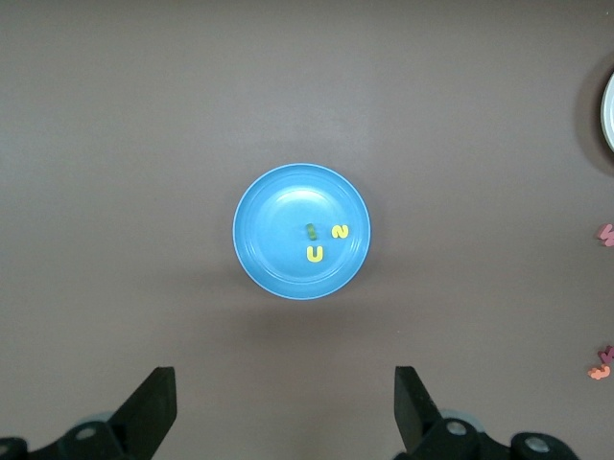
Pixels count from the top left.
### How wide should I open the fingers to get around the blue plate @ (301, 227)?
That'd be about 19.5 centimeters.

